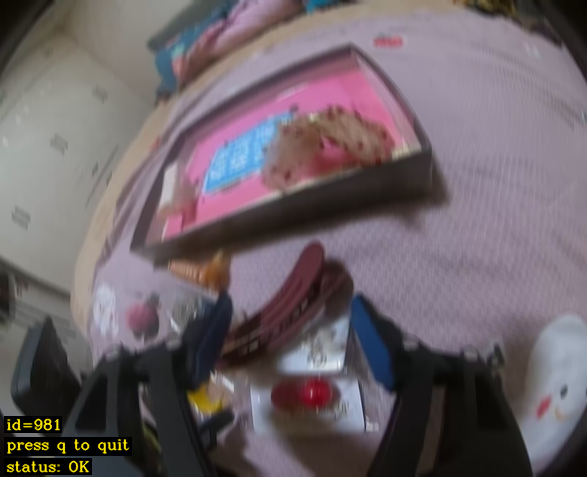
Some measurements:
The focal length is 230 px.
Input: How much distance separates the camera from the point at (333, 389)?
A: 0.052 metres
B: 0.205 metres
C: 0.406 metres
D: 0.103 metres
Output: D
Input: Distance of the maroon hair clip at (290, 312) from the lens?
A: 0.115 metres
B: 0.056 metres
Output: A
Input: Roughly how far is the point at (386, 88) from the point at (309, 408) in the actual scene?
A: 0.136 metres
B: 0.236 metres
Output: B
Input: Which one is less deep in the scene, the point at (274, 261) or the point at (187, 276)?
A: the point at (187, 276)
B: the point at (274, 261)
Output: B
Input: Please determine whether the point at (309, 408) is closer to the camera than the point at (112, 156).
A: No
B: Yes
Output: B
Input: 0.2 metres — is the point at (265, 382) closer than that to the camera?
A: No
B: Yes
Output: B
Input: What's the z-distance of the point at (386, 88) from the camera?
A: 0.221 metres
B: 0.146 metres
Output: B
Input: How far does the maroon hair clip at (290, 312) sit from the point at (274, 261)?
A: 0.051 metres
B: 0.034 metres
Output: A
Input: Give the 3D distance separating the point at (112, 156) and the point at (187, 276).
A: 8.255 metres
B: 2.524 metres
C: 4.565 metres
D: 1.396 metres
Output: B
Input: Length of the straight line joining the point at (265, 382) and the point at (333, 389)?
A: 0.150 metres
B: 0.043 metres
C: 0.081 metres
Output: B
